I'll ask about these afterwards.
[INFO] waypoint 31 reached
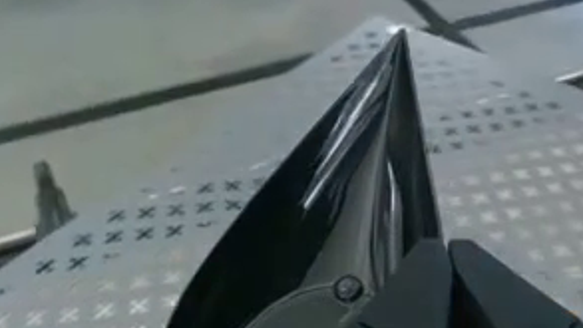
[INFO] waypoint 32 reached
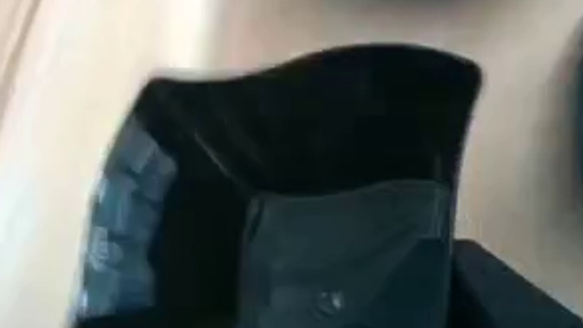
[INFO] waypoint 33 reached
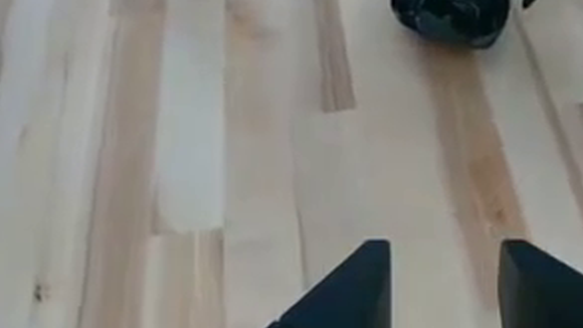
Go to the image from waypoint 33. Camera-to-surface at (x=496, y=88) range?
Estimated at 435 mm.
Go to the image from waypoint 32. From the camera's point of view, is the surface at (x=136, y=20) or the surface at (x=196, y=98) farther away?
The surface at (x=136, y=20) sits farther back.
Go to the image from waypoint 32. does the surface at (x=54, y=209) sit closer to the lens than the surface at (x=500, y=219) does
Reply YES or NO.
NO
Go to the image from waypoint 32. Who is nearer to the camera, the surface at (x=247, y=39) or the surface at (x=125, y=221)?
The surface at (x=125, y=221) is the nearer one.
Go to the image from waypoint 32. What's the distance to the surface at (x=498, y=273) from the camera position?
The camera is 88 mm from the surface at (x=498, y=273).
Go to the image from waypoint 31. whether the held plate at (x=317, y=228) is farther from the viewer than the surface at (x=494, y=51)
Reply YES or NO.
NO
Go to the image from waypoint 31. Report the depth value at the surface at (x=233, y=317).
That's 133 mm.
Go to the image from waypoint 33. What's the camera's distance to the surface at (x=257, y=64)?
469 mm from the camera.
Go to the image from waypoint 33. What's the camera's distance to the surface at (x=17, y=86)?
Estimated at 479 mm.
